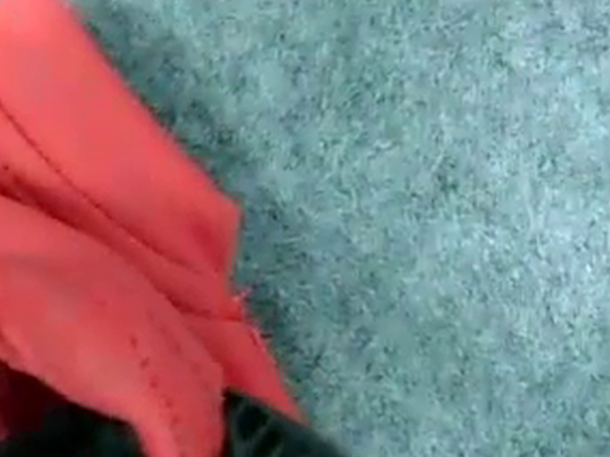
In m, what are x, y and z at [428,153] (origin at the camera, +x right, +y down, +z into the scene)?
(0.025, -0.015, 0.202)

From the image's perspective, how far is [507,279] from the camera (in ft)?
0.670

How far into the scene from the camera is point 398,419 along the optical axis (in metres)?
0.199

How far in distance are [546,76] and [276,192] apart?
0.060m

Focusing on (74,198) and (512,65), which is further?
(512,65)

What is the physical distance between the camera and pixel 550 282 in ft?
0.674

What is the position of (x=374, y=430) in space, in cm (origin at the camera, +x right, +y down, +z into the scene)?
(1.4, 4.0, 19.8)

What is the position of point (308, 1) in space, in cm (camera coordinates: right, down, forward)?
(0.0, -4.6, 20.0)

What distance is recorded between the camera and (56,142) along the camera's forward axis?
0.156 m

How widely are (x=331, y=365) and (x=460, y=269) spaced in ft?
0.107

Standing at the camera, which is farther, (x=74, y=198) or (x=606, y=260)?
(x=606, y=260)

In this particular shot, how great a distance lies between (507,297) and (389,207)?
0.099 feet

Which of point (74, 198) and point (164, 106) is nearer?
point (74, 198)

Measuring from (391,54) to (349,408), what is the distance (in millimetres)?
72

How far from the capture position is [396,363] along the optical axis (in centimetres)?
20.0

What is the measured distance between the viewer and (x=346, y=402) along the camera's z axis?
198 mm

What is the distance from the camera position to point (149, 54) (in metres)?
0.195

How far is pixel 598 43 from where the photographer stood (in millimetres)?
208

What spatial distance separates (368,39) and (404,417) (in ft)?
0.251

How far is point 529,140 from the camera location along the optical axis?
8.08 inches
